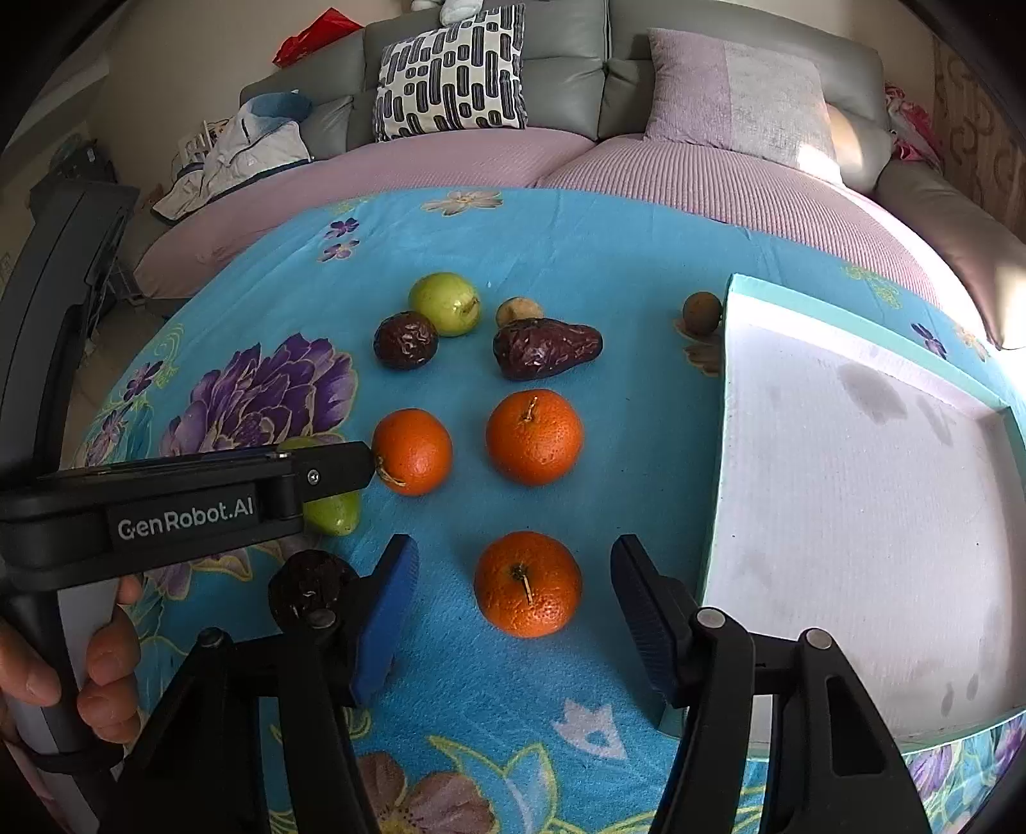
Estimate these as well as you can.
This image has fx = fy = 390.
I want the one farther from the camera, the small orange near column 525, row 577 or the green fruit near column 443, row 296.
the green fruit
